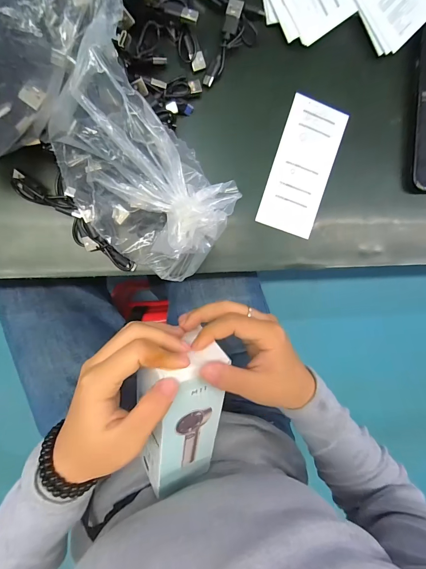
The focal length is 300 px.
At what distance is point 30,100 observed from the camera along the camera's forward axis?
192 mm

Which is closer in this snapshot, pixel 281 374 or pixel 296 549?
pixel 296 549

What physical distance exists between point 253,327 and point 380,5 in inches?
11.83

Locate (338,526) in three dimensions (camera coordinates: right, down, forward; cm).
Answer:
(8.9, 17.2, 21.2)

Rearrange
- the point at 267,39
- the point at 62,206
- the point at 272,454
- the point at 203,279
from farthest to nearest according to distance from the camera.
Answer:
1. the point at 203,279
2. the point at 272,454
3. the point at 267,39
4. the point at 62,206

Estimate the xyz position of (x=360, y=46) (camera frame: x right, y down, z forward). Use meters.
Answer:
(0.133, -0.216, 0.274)

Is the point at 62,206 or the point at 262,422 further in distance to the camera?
the point at 262,422

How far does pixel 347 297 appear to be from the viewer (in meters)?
1.975

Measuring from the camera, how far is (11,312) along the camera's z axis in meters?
0.454

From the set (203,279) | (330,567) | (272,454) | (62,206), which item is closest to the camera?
(330,567)

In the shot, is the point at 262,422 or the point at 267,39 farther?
the point at 262,422

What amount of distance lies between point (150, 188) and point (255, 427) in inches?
12.42

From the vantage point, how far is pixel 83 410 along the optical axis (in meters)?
0.205

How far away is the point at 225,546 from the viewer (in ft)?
0.643

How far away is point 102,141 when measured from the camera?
0.611ft

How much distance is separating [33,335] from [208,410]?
321 mm

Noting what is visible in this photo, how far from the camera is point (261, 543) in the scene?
194mm

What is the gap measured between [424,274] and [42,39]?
1.830 meters

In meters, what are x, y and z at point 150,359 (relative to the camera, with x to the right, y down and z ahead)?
(-0.043, 0.051, 0.206)

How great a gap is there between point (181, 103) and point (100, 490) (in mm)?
408

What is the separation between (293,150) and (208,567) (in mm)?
327

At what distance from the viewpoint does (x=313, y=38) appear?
10.21 inches

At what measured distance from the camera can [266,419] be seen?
398mm
